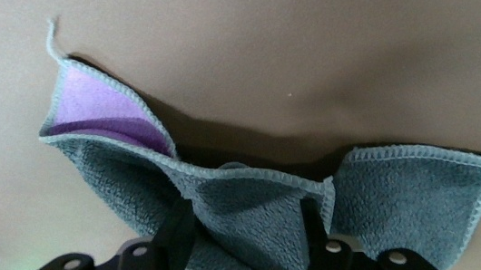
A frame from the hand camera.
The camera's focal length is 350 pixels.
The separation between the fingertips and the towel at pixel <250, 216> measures 0.005 meters.
